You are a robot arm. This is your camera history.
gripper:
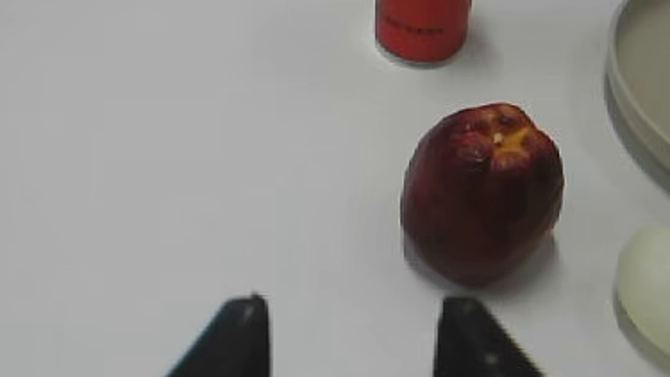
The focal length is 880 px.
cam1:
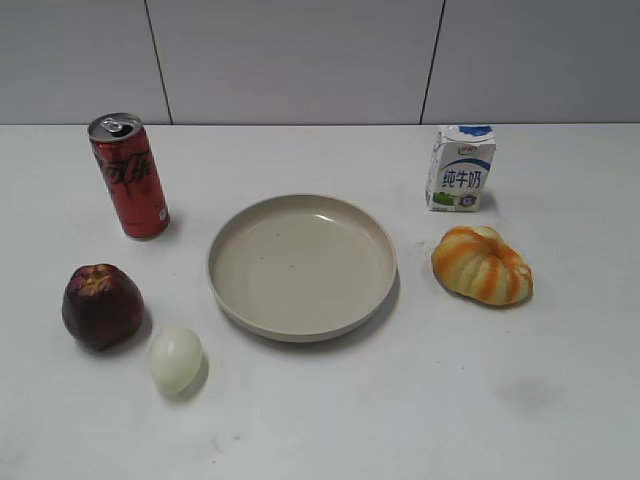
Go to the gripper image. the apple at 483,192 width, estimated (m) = 0.074
